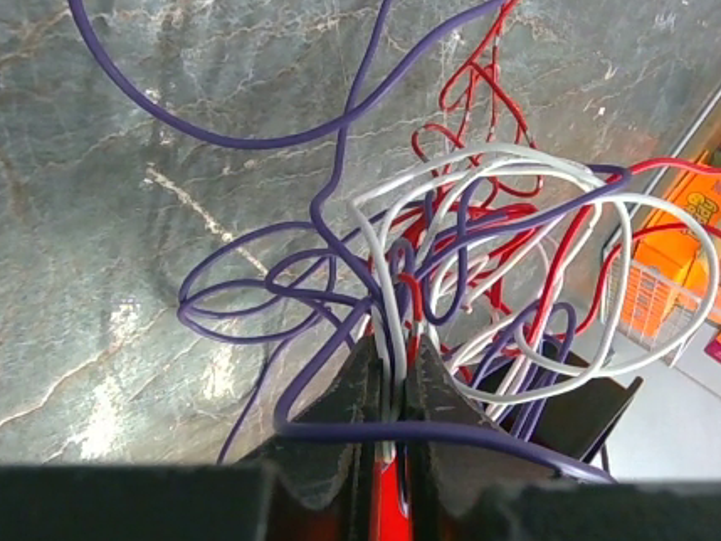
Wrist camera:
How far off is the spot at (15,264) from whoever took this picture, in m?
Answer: 0.128 metres
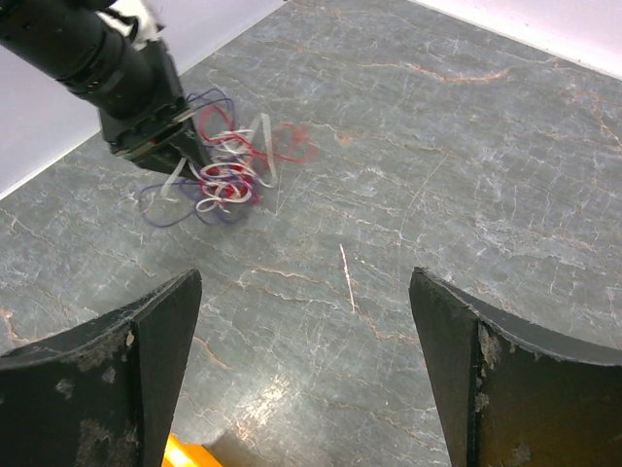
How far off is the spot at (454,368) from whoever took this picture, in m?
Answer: 0.107 metres
